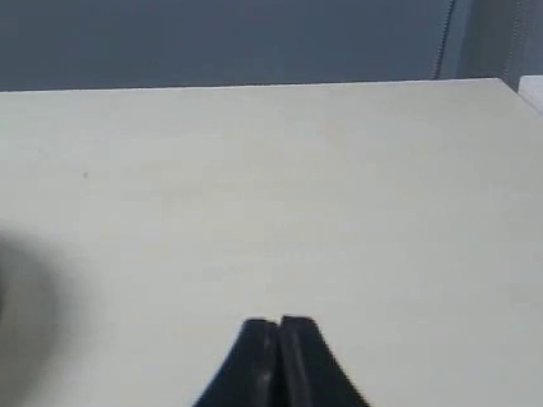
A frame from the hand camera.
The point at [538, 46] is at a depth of 0.838 metres.
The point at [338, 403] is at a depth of 0.085 metres.
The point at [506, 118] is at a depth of 0.622 metres.
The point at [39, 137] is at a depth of 0.565 metres.
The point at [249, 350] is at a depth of 0.101 metres.
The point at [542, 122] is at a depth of 0.616 metres.
